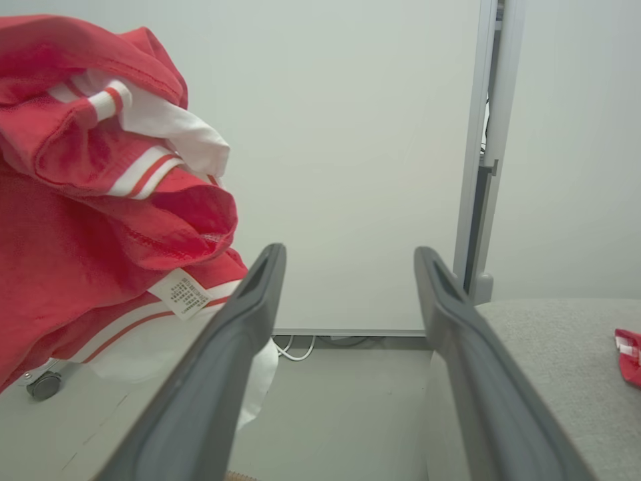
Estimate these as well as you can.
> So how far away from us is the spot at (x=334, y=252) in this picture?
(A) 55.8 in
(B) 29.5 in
B
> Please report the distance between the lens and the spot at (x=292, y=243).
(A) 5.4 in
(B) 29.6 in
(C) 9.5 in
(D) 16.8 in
B
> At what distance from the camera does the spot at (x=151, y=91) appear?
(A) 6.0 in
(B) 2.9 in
A
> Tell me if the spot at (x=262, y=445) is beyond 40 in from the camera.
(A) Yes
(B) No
B
